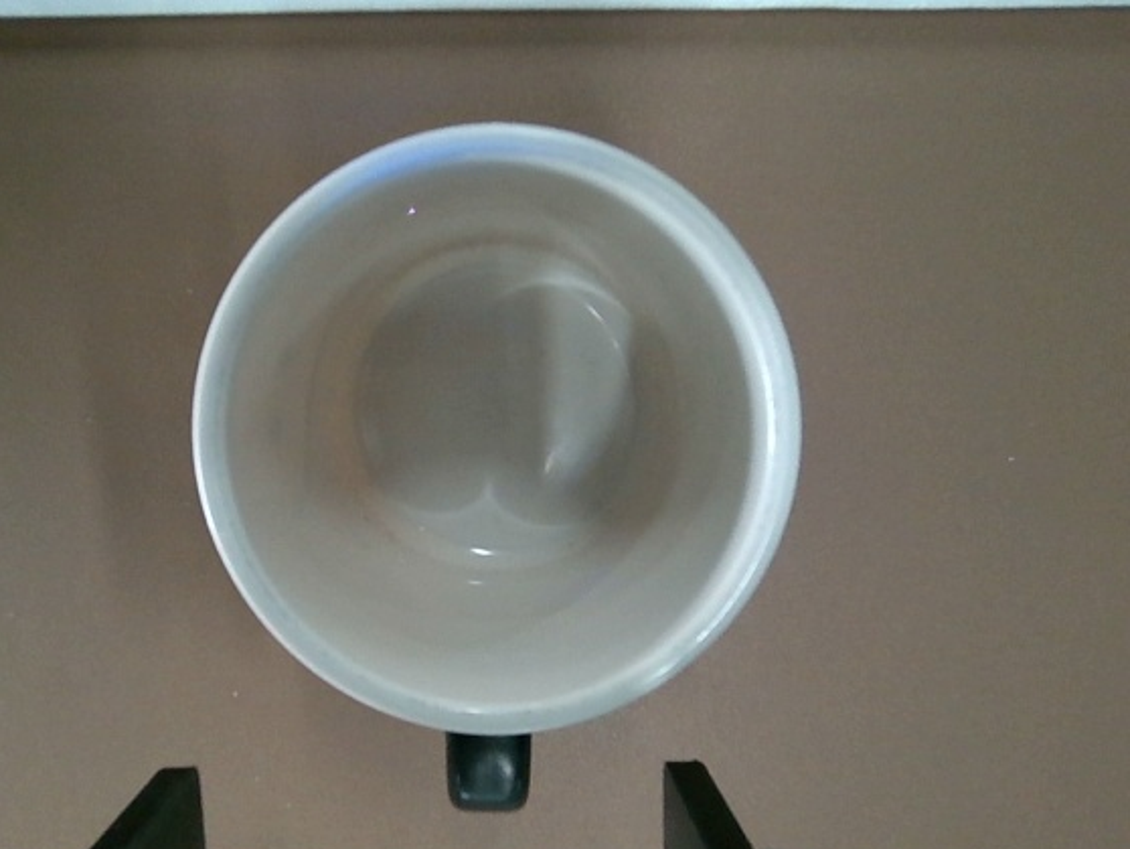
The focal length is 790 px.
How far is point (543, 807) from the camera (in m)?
0.22
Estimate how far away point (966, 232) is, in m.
0.20
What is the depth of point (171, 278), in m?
0.20
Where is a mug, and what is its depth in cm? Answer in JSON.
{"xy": [497, 414], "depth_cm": 20.7}
